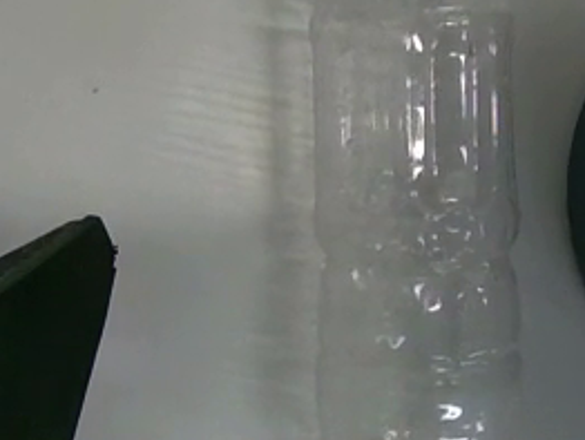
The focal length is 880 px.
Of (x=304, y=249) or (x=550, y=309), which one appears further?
(x=550, y=309)

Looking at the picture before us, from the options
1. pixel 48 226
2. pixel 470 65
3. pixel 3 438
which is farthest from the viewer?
pixel 48 226

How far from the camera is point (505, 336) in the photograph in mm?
260

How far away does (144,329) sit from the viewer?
0.284 meters

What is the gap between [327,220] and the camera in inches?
10.45

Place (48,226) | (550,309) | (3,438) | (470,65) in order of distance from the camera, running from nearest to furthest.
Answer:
(3,438) → (470,65) → (48,226) → (550,309)

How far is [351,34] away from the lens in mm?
253

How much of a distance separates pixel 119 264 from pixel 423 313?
9.6 centimetres

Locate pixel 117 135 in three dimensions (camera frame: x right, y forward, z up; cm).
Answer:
(-5.4, 27.8, 2.7)

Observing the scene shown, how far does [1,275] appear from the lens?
0.123m

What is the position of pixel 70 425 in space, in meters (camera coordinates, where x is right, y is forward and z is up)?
(-0.033, 0.142, -0.031)

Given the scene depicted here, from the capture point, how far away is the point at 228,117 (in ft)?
0.935

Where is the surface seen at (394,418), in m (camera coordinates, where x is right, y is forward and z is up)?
(0.030, 0.256, -0.057)

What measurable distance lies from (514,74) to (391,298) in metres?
0.104

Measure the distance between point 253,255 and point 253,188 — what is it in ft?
0.071

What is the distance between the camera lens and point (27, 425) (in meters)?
0.126

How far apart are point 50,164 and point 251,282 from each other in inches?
2.85

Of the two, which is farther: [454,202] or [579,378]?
[579,378]

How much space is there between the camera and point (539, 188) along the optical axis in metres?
0.312

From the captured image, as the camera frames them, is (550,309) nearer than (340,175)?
No

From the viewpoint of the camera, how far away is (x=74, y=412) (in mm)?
140

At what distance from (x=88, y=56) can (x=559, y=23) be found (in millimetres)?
166

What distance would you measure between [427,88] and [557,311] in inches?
4.55
